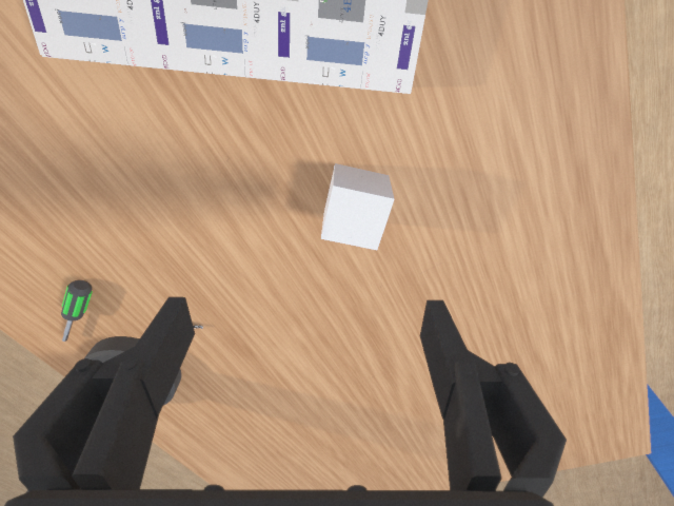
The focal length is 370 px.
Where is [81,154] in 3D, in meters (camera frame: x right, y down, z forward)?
(-0.174, -0.067, 0.251)

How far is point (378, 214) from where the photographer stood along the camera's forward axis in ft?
0.748

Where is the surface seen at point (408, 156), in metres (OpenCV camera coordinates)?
(0.047, -0.064, 0.246)

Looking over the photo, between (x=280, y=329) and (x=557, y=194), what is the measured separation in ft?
0.810

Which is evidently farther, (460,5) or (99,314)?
(99,314)

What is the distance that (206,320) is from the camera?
1.099 ft

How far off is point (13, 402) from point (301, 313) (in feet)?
7.339

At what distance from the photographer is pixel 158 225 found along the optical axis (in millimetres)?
280

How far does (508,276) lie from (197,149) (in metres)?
0.253

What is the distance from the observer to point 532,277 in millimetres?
298

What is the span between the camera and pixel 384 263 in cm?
29.4

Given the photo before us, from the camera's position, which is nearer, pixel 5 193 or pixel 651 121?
pixel 5 193

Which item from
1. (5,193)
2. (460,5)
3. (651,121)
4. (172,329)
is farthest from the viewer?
(651,121)

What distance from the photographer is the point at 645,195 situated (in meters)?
1.117

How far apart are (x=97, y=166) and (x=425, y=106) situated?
225mm

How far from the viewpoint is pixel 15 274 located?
31.1 centimetres

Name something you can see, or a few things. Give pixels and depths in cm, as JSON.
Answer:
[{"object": "cube", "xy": [357, 207], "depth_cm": 22.6}, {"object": "screwdriver", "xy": [75, 304], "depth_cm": 30.5}]

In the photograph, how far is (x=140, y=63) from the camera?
0.661 feet
